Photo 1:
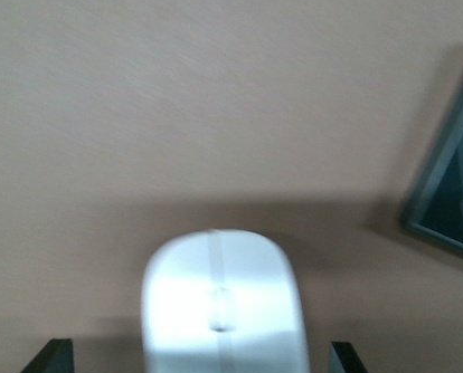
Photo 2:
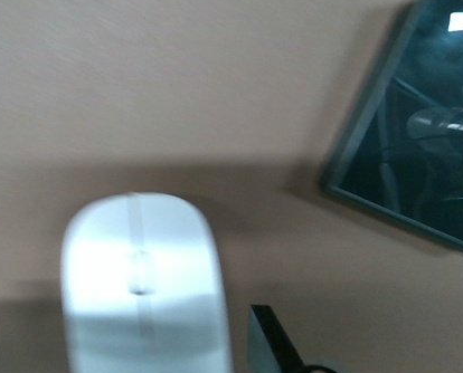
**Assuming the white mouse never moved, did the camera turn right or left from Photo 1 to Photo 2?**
right

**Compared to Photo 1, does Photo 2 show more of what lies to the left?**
no

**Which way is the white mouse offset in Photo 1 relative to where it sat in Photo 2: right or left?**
right

